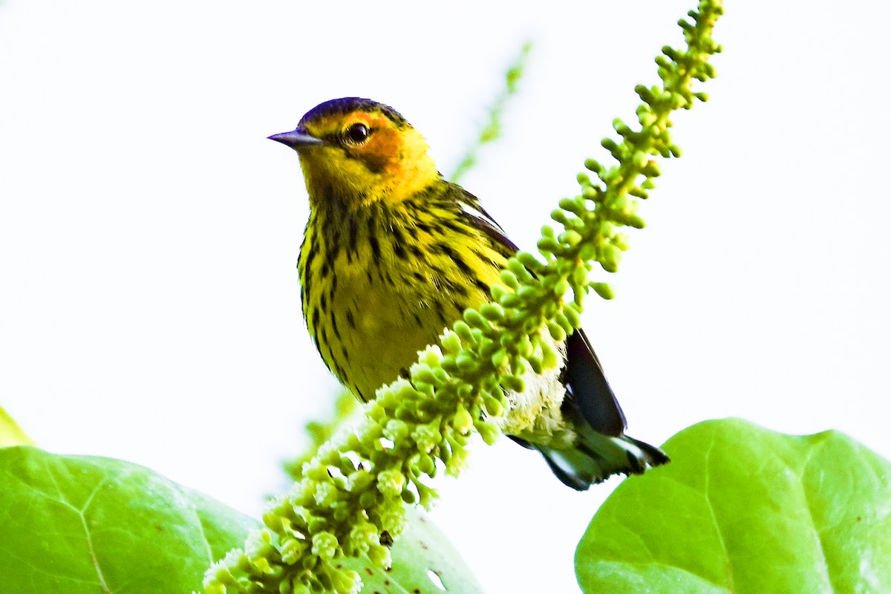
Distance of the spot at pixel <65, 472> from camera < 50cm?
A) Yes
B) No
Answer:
A)
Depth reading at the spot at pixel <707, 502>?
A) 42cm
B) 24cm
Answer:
B)
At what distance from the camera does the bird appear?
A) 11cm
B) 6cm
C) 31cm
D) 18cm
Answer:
C)
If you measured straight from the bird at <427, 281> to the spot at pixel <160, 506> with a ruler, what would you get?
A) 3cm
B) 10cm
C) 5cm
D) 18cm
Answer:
B)
